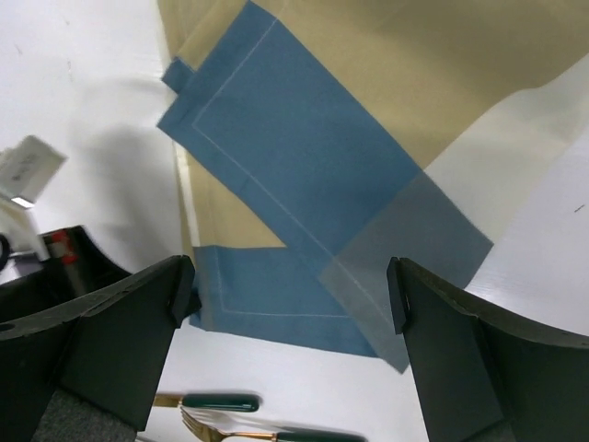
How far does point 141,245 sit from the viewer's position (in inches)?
12.31

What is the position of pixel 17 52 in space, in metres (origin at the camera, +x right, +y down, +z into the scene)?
(-0.222, -0.129, 0.278)

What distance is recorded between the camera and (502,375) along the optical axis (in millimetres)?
68

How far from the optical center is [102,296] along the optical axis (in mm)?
100

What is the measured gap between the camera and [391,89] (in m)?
0.227

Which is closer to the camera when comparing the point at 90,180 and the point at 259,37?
the point at 259,37

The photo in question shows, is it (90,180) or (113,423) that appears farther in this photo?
(90,180)

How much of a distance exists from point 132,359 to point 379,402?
26.7 cm

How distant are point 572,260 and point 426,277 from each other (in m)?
0.185

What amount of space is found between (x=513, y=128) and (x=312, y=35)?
0.450ft

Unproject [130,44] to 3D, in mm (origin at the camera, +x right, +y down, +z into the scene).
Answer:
(-123, -124, 255)

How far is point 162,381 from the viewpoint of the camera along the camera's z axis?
14.35 inches

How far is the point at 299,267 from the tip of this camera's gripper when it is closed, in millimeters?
136

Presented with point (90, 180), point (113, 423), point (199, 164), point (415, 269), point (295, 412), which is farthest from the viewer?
point (295, 412)

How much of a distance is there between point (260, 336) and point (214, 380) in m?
0.079

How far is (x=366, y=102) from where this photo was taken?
0.765 feet

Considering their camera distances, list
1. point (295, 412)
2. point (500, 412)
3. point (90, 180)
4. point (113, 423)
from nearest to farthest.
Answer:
1. point (500, 412)
2. point (113, 423)
3. point (90, 180)
4. point (295, 412)

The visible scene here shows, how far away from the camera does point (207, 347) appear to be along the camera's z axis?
1.100ft

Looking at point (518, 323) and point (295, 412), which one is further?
point (295, 412)

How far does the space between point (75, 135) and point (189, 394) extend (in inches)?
10.42

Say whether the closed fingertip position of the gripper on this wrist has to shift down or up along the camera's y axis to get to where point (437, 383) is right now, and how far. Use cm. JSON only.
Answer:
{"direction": "down", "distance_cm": 2.8}

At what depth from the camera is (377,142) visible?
0.788ft

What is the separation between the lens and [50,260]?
0.216 metres

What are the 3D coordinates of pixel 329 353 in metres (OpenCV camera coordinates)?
(0.023, 0.115, 0.307)

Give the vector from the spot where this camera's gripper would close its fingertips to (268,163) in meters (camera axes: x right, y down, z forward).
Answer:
(-0.019, -0.059, 0.112)

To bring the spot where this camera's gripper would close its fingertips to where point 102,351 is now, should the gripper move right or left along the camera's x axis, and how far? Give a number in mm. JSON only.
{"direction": "left", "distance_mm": 44}

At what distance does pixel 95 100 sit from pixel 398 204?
24.2 cm
